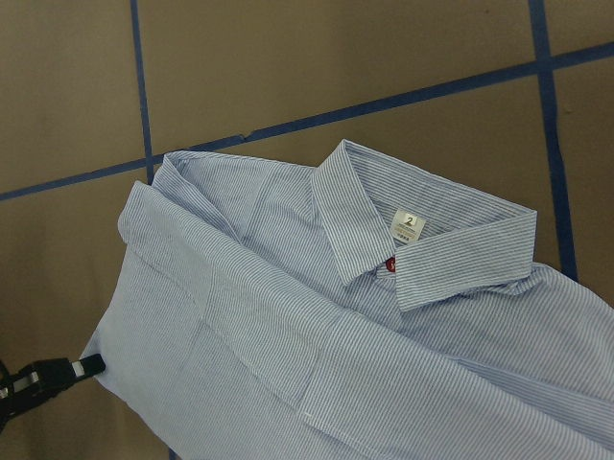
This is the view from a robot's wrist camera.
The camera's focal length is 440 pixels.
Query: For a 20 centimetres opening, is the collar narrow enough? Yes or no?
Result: Yes.
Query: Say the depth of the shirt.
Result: 41.4 centimetres.
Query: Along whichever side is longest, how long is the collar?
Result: 17.3 centimetres.
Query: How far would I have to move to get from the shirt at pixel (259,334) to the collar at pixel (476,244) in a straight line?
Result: 20.8 centimetres.
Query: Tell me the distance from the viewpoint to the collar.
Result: 33.8 centimetres.
